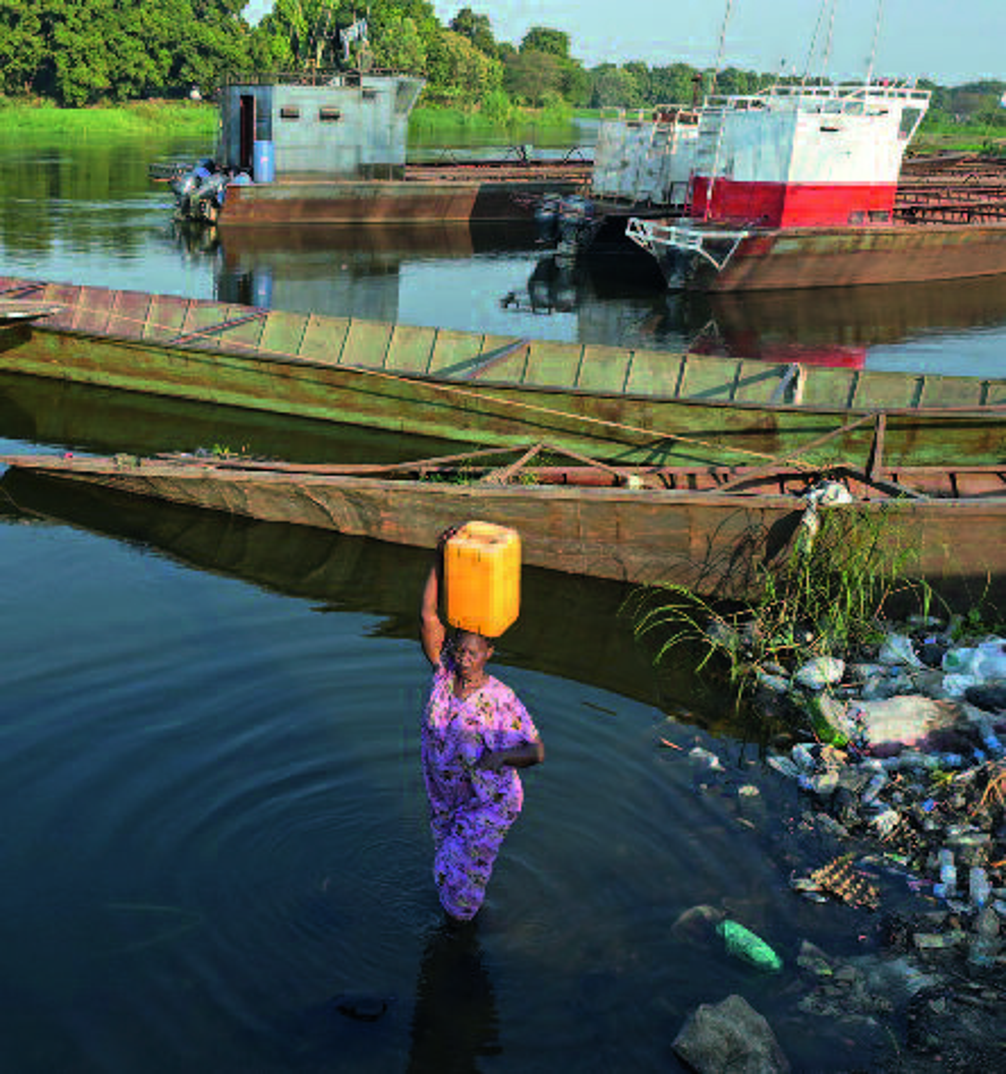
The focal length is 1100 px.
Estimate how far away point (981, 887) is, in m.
5.410
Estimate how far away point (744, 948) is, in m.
4.949
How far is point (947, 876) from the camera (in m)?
5.543
